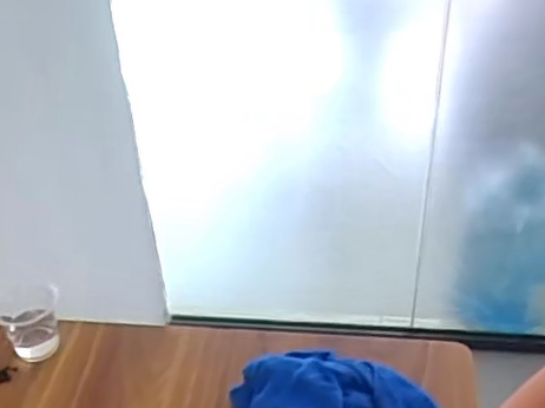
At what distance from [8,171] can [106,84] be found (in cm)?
27.3

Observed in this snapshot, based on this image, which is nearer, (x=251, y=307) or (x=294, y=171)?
(x=294, y=171)

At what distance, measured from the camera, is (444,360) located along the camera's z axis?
843 mm

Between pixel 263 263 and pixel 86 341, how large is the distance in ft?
3.051

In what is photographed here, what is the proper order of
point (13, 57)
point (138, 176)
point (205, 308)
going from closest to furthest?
point (13, 57)
point (138, 176)
point (205, 308)

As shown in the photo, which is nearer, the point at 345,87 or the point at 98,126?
the point at 345,87

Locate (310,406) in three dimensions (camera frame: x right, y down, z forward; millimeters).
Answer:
(40, 204, 733)

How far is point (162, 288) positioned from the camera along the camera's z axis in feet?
6.104

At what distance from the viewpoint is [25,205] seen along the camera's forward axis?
1613 millimetres

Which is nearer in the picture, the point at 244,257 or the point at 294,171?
the point at 294,171

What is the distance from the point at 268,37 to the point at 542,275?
2.857ft

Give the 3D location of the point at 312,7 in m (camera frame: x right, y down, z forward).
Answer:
(0.066, -0.324, 1.173)

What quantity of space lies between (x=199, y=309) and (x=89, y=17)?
2.673ft

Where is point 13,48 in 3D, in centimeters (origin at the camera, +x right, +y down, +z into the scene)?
(-47.7, -28.8, 136.8)

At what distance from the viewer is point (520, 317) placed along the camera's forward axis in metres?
1.723

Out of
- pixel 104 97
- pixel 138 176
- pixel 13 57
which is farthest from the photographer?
pixel 138 176

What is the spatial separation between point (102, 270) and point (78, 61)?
0.567m

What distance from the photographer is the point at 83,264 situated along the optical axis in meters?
1.775

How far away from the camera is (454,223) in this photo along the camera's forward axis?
64.12 inches

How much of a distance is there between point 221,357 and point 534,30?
2.757 feet

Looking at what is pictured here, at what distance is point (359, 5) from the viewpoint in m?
1.197

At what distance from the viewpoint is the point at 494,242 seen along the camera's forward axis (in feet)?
5.233

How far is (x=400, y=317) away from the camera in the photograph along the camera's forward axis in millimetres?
1865
